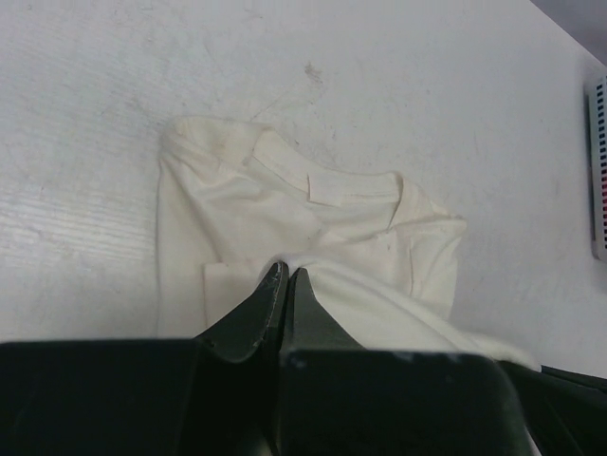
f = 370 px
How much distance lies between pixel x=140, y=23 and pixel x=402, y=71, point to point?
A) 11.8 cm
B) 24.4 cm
B) 24.4 cm
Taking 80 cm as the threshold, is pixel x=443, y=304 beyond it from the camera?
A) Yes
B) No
B) No
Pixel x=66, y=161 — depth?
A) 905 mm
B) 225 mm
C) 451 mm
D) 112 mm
B) 225 mm
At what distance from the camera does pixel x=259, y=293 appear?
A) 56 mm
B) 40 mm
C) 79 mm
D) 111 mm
D) 111 mm
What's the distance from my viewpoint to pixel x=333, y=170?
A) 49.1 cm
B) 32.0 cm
B) 32.0 cm
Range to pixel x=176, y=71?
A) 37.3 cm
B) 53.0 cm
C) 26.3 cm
C) 26.3 cm
